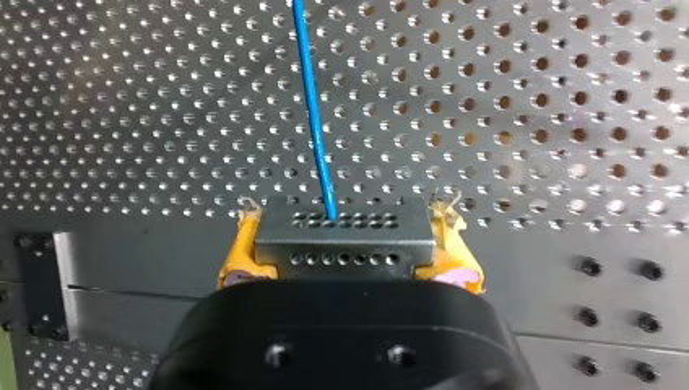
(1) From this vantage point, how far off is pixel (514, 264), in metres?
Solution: 0.296 metres from the camera.
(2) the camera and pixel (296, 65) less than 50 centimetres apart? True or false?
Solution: true
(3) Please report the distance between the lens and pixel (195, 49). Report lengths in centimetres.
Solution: It's roughly 34.8 centimetres from the lens.
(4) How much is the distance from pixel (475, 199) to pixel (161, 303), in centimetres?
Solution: Just about 26.5 centimetres.
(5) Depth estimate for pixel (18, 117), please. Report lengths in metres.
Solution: The depth is 0.419 metres.
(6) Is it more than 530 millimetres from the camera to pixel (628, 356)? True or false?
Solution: false
